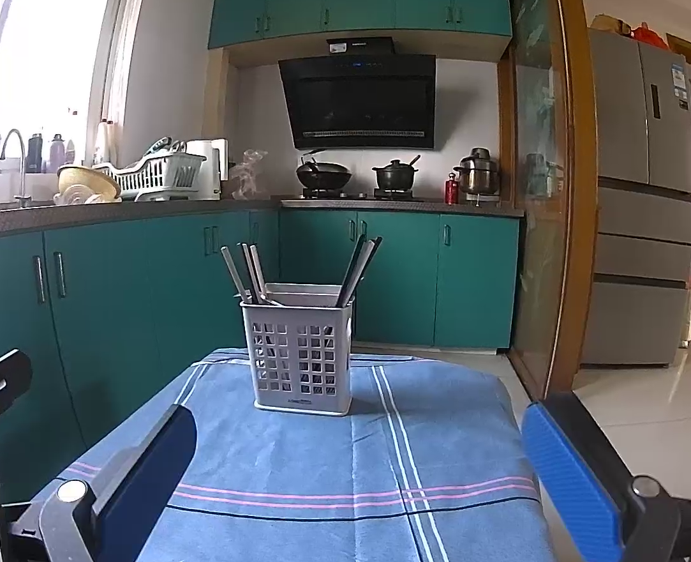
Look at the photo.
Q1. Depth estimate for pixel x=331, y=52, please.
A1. Roughly 6.9 feet from the viewpoint.

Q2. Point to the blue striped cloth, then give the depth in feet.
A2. x=342, y=493, 1.2 feet

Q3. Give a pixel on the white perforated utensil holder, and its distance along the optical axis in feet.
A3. x=302, y=356, 1.7 feet

